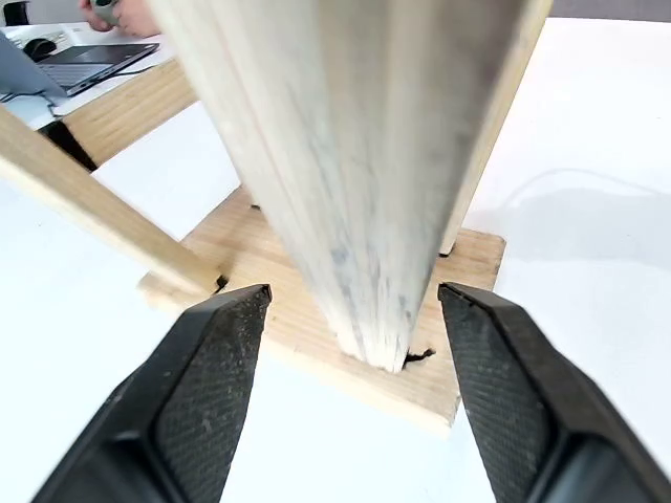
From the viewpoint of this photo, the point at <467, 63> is 0.036 m away.
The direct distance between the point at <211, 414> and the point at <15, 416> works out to 0.253 m.
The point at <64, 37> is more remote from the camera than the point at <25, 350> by 0.598 m.
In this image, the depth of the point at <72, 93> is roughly 0.573 m.
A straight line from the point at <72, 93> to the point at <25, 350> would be 0.566 m long.
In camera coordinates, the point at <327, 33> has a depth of 0.039 m.
